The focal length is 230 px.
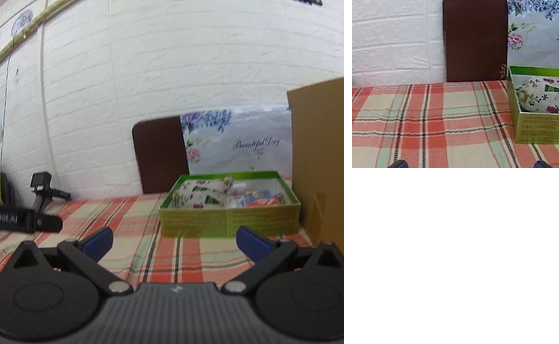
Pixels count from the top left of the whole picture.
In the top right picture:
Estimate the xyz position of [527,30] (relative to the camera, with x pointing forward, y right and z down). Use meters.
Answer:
(0.600, 0.195, -0.151)

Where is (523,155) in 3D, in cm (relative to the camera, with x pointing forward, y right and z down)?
(36.5, 11.6, 12.1)

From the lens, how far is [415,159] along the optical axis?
1.207ft

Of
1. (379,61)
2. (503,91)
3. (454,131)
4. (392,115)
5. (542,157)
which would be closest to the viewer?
(542,157)

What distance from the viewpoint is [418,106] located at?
52.8 cm

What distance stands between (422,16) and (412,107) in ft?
0.799

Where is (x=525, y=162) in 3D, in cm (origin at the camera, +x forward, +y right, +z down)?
(34.9, 11.4, 12.8)

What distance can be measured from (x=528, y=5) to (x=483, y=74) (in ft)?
0.766

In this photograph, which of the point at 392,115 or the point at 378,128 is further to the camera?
the point at 392,115

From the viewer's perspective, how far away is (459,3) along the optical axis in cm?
57.1

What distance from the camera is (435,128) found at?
0.447m

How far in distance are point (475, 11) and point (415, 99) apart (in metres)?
0.272

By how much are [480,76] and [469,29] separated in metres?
0.140

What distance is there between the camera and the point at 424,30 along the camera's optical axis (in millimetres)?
608

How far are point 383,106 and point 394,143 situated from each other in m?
0.147

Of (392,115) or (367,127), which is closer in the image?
(367,127)

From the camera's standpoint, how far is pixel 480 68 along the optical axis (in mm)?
641

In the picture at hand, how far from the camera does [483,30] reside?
0.598 metres

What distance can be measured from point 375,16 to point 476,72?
0.321 meters

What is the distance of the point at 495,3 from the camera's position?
572 millimetres

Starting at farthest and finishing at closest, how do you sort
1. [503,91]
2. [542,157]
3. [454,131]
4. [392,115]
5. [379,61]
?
[379,61] → [503,91] → [392,115] → [454,131] → [542,157]

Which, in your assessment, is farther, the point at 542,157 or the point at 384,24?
the point at 384,24

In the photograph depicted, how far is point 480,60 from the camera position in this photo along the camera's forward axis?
63.2 cm
